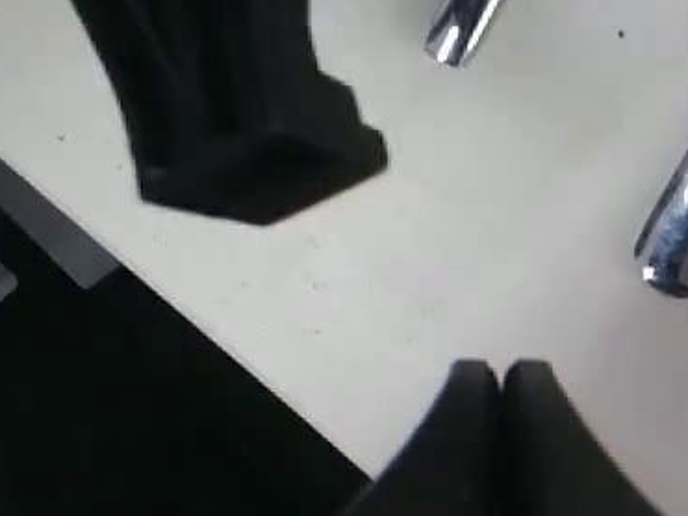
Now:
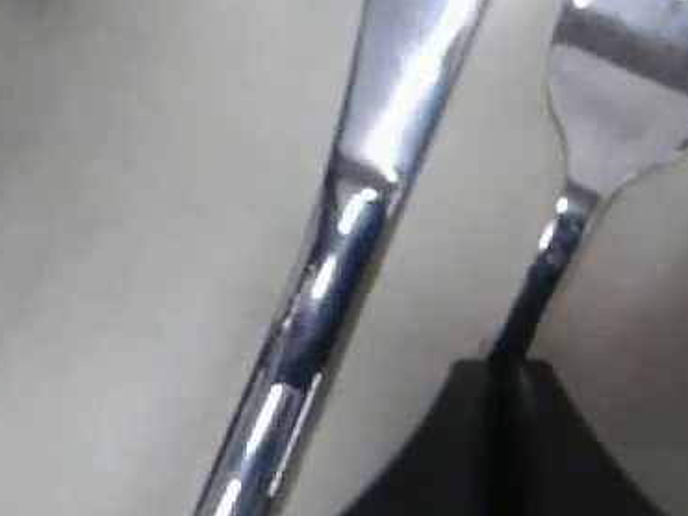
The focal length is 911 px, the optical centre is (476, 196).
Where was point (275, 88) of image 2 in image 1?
out of view
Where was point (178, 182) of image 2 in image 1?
out of view
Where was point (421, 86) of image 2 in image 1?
out of view
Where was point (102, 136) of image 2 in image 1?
out of view
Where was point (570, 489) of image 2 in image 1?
on the gripper
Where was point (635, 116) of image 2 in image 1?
out of view
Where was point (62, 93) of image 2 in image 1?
out of view
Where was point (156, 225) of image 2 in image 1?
out of view
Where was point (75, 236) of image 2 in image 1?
out of view
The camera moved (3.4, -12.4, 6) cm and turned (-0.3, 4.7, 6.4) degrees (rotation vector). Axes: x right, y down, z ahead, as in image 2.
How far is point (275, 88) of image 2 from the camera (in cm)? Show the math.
Match in image 1: out of view, so can't triangulate
Depth by eye ≈ 13.0 cm
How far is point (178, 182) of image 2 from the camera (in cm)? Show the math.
Match in image 1: out of view, so can't triangulate
Depth by eye ≈ 13.3 cm
